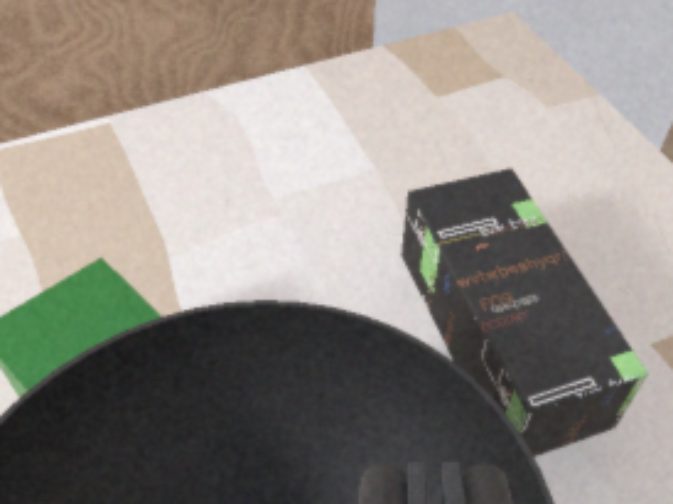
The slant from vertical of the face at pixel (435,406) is 18°.
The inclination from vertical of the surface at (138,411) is 25°.
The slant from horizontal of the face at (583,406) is 89°.
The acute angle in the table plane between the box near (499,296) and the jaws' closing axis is 68°.
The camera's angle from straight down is 40°.
